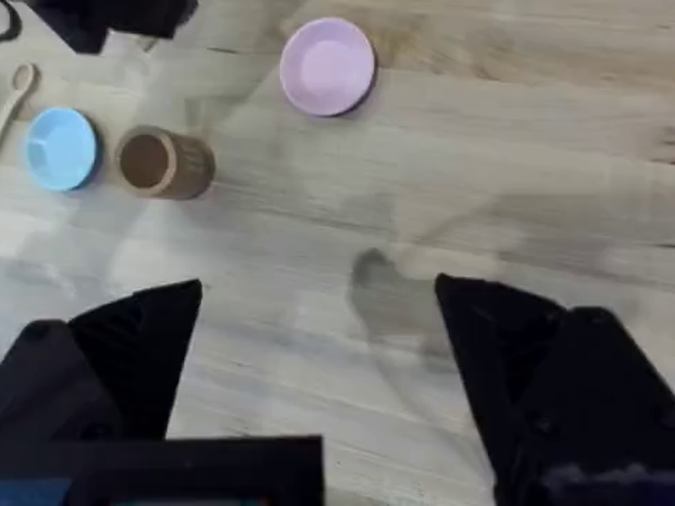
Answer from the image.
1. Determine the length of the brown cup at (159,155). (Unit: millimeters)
81 millimeters
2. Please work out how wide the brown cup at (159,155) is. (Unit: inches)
2.1 inches
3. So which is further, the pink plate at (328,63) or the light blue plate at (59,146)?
the light blue plate
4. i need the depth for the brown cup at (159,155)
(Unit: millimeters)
446 millimeters
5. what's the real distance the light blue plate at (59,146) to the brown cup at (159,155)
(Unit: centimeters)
12.0 centimeters
